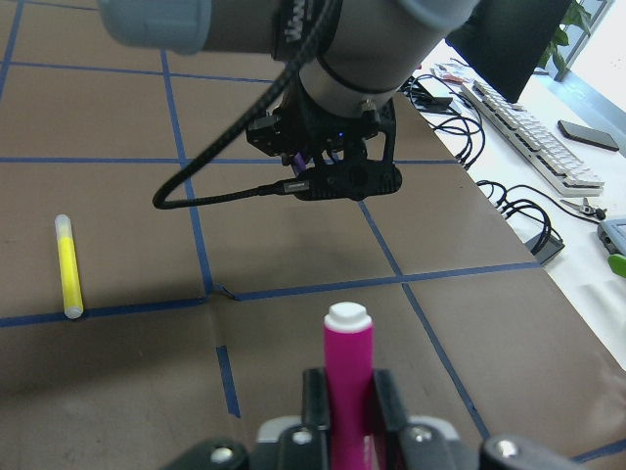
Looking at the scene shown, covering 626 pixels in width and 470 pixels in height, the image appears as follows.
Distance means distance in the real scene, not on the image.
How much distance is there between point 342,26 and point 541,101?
1286mm

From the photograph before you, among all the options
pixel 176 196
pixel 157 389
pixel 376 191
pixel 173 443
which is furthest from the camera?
pixel 176 196

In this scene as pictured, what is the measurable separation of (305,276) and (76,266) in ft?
0.808

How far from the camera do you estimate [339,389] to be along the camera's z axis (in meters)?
0.139

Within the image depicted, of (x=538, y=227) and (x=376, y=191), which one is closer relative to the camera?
(x=376, y=191)

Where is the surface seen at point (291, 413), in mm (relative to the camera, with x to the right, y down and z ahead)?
(-25, 168, 418)

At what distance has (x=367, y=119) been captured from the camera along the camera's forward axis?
32.1 centimetres

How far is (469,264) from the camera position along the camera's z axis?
625 millimetres

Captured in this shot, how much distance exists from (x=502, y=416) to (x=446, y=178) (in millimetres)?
408

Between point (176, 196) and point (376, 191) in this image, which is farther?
point (176, 196)

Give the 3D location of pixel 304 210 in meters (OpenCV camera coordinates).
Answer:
(-0.019, -0.030, 0.622)

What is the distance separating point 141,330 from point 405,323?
28.7 cm

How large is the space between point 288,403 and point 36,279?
0.279 metres

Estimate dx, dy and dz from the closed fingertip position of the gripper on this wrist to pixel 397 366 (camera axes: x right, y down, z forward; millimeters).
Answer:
(73, 83, 322)

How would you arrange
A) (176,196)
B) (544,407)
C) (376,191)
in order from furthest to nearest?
(176,196), (544,407), (376,191)

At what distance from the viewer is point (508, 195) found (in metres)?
0.904

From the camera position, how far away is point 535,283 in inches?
24.83

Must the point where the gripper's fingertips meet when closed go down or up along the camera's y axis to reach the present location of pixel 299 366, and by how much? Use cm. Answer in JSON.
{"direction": "down", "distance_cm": 7.5}

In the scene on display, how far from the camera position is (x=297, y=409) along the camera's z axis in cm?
42.2

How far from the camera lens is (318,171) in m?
0.347

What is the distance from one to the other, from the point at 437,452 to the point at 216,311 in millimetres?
395

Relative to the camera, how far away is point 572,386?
0.519m

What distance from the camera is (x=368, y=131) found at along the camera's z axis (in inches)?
13.15

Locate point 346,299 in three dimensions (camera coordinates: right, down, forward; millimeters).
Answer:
(33, 78, 530)

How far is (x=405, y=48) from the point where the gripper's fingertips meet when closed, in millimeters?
187

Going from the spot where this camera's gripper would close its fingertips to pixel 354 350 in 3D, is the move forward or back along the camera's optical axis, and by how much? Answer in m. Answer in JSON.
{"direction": "back", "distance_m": 0.025}

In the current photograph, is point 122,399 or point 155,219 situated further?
point 155,219
